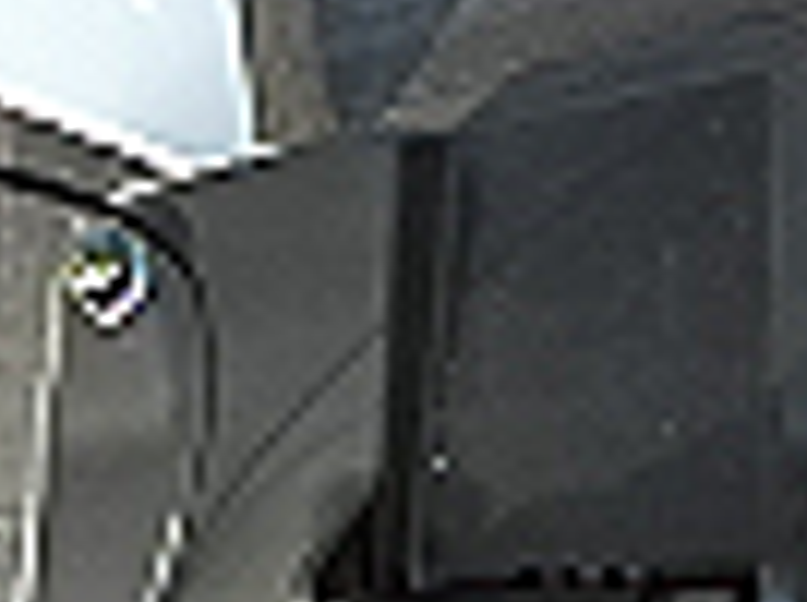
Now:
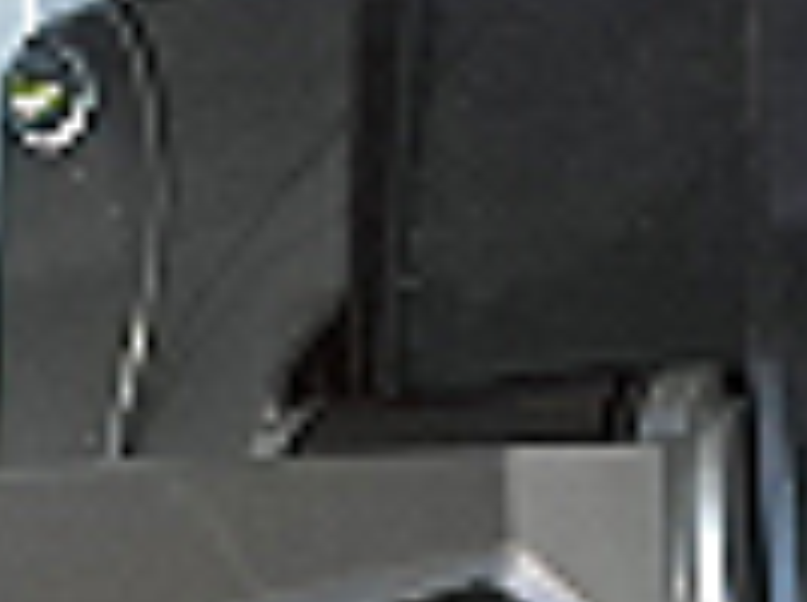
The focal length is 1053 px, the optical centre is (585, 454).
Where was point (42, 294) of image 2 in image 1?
[90, 459]
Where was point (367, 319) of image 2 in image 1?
[399, 502]
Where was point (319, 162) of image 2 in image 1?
[358, 355]
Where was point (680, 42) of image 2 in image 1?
[707, 249]
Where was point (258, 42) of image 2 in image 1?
[306, 231]
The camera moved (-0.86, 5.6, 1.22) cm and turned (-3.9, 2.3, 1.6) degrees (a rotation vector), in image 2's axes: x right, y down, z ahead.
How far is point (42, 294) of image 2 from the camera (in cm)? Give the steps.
Match in image 1: (90, 459)
Lens distortion: small
Corrected for the turn = (90, 459) rotated by (3.9, -2.3, -1.6) degrees = (36, 401)
Parallax in y = 401 - 294 = 107 px
Pixels from centre = 401 - 454 = -53 px
Depth = (focal length * move down - pixels from centre * move ahead) / parallax = (1053 * 5.6 - (-53) * 1.22) / 107 = (5896.8 - (-64.66)) / 107 = 5961.46 / 107 = 55.7 cm
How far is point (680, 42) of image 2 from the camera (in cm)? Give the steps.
Match in image 1: (707, 249)
Lens distortion: small
Corrected for the turn = (707, 249) rotated by (3.9, -2.3, -1.6) degrees = (659, 172)
Parallax in y = 172 - 42 = 130 px
Pixels from centre = 172 - 454 = -282 px
Depth = (focal length * move down - pixels from centre * move ahead) / parallax = (1053 * 5.6 - (-282) * 1.22) / 130 = (5896.8 - (-344.04)) / 130 = 6240.84 / 130 = 48.0 cm
